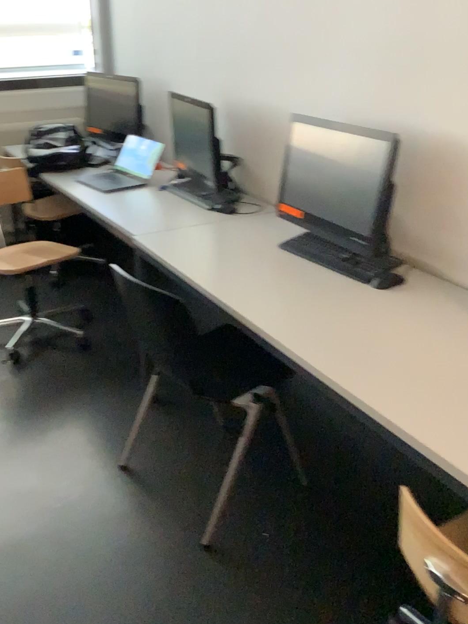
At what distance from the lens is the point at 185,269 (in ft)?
7.85

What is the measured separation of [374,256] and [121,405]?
127 cm

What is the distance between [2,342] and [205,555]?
1.75 metres

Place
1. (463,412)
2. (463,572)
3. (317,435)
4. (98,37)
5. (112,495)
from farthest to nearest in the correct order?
(98,37)
(317,435)
(112,495)
(463,412)
(463,572)

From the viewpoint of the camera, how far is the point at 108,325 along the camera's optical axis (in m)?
3.64

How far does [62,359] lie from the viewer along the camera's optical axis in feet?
11.0

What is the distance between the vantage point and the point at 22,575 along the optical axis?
2107 mm

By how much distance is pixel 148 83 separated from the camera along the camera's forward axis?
13.1 feet

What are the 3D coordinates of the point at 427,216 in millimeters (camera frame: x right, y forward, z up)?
(625, 2301, 309)

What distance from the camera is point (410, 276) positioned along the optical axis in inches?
92.1

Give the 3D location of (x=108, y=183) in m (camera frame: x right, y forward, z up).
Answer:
(-0.63, 3.52, 0.65)

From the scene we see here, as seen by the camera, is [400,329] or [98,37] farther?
[98,37]

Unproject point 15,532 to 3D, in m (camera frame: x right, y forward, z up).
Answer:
(-0.69, 2.27, -0.70)

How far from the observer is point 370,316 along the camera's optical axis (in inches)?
81.0

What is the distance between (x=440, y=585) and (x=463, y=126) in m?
1.29

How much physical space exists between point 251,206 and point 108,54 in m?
1.98

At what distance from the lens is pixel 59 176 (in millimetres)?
3559

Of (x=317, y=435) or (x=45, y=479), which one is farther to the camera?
(x=317, y=435)

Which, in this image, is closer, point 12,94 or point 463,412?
point 463,412

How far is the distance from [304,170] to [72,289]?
2093 mm

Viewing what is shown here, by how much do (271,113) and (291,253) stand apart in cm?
76

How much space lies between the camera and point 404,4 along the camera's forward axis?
2.18 meters

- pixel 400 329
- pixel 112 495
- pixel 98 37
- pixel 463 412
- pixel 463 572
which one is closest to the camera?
pixel 463 572
